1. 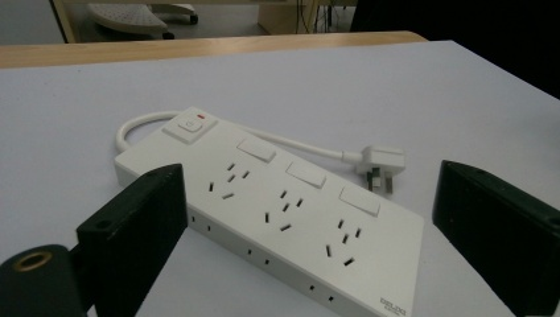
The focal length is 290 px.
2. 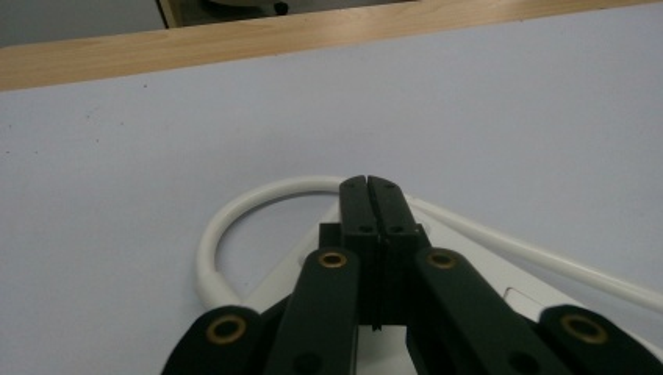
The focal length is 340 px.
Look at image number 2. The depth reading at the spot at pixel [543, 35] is 260 mm.
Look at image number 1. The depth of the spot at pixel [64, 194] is 200 mm.
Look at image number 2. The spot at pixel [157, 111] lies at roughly 187 mm from the camera.
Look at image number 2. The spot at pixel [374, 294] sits 77 mm from the camera.
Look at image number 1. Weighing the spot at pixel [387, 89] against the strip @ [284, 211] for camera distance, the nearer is the strip @ [284, 211].
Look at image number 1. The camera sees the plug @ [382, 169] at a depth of 246 mm.
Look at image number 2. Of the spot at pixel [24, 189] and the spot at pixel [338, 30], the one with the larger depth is the spot at pixel [338, 30].
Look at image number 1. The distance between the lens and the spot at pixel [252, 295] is 175 mm.
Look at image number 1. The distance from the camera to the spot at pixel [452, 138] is 341 mm.
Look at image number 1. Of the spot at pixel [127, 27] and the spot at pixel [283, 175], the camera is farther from the spot at pixel [127, 27].
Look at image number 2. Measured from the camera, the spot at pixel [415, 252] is 75 mm away.
